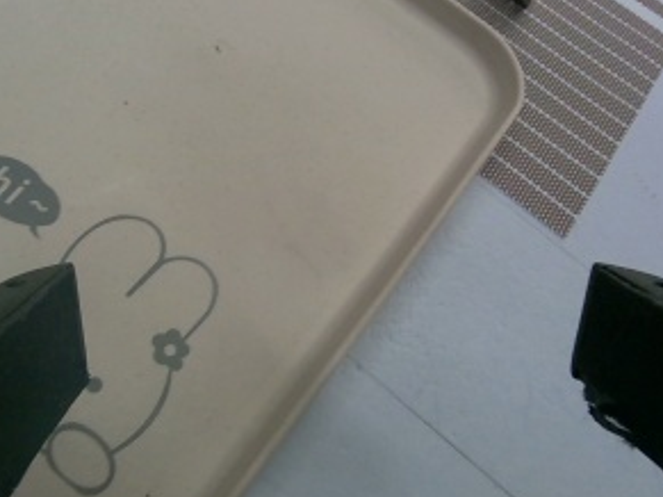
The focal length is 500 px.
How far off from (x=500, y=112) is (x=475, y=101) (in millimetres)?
12

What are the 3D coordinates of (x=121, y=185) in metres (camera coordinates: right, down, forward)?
(-0.072, -0.021, 0.163)

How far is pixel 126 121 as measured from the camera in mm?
172

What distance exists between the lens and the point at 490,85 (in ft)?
0.724

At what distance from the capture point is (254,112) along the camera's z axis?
0.187 meters

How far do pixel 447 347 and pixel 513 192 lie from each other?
0.243 ft

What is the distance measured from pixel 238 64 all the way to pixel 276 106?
2.3 centimetres

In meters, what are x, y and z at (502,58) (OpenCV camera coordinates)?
(0.072, -0.081, 0.220)

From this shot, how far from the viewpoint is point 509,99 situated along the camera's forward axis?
0.705ft

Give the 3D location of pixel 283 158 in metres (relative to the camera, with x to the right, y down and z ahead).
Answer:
(-0.018, -0.033, 0.183)

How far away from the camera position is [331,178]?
7.31 inches

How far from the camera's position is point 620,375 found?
0.087 metres

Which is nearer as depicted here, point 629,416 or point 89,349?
point 629,416

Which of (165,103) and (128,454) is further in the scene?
(165,103)

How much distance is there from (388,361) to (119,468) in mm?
89

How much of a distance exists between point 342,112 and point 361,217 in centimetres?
4.6

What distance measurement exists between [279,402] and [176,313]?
0.139ft

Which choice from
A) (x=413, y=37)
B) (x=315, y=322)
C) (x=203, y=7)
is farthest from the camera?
(x=413, y=37)

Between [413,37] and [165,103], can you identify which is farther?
[413,37]

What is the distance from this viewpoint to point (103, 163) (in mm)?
164

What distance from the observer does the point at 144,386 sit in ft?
0.467

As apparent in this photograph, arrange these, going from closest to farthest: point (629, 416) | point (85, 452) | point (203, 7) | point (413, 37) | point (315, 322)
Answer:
point (629, 416) → point (85, 452) → point (315, 322) → point (203, 7) → point (413, 37)

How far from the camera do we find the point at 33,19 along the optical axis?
176 mm
